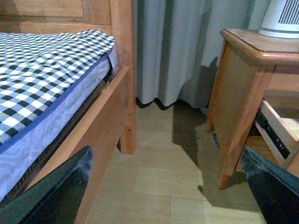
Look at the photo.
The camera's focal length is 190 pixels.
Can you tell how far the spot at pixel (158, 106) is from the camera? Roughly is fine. about 1166 millimeters
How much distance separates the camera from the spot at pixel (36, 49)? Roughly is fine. about 399 millimeters
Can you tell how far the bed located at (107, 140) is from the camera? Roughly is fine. about 395 millimeters
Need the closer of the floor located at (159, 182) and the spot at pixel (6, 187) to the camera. the spot at pixel (6, 187)
